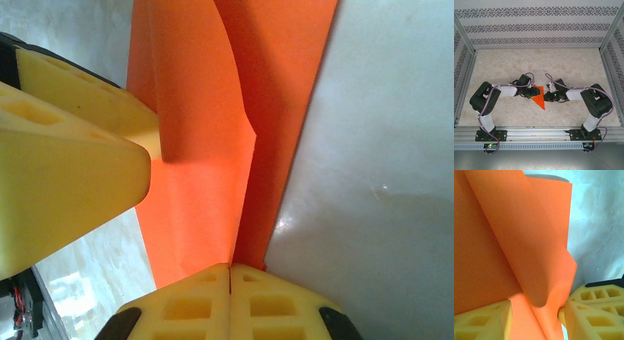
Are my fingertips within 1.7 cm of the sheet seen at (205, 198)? No.
